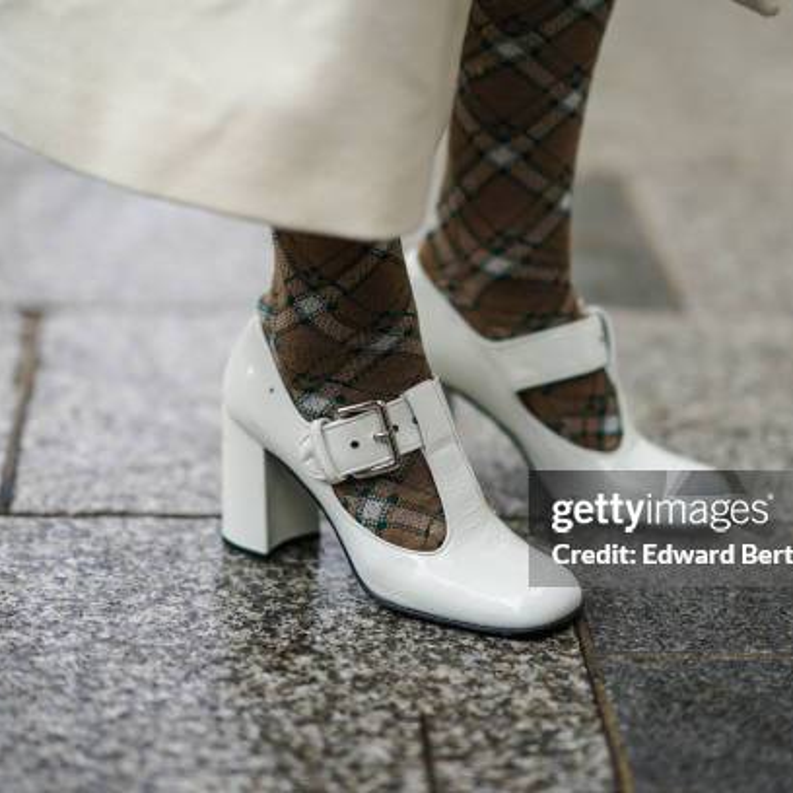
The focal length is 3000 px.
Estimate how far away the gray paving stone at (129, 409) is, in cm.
188.1
